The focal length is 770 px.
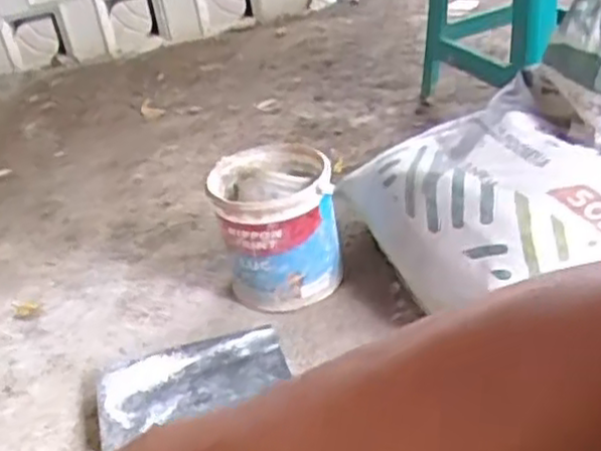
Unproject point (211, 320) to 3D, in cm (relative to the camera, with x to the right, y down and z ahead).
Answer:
(-12.7, 13.7, 109.6)

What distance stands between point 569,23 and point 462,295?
37.3cm

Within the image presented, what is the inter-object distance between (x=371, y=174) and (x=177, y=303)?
0.351m

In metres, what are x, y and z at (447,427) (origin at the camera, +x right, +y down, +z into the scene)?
(0.056, 0.077, 0.292)

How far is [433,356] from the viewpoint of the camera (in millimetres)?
300

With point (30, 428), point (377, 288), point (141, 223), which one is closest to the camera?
point (30, 428)

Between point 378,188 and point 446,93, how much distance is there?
2.262 feet

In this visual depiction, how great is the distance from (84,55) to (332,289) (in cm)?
124.4

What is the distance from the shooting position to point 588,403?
291 millimetres

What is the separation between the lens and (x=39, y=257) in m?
1.309

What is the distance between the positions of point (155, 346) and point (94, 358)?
0.089 m

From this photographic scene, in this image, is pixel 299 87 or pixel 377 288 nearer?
pixel 377 288

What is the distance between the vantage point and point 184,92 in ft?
6.433

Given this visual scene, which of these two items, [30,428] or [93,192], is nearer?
[30,428]

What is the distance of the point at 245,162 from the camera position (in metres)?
1.112

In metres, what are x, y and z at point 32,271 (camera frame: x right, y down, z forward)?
(-0.450, 0.077, 1.274)

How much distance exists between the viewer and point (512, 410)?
291 mm

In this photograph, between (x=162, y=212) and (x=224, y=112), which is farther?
(x=224, y=112)

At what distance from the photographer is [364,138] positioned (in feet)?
4.952

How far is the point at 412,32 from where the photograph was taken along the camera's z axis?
79.42 inches

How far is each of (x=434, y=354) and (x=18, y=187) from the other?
133.9 centimetres

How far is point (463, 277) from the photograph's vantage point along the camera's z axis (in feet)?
3.162

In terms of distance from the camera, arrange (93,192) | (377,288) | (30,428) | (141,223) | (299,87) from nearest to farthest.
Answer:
(30,428) → (377,288) → (141,223) → (93,192) → (299,87)
